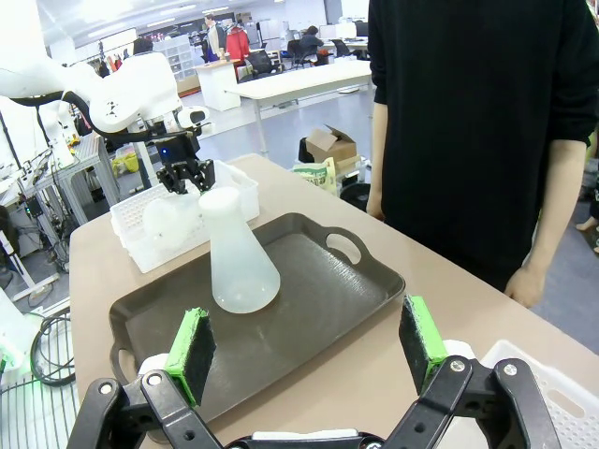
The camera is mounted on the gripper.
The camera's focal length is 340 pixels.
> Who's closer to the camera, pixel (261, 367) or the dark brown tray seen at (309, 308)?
It's pixel (261, 367).
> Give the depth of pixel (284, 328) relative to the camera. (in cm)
It's about 45.0 cm away.
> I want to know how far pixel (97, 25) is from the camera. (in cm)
Close to 453.1 cm.
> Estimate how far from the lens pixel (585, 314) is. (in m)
It's roughly 1.230 m from the lens.
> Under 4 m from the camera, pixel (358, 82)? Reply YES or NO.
YES
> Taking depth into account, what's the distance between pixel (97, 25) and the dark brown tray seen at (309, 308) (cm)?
Straight line: 671.9 cm.
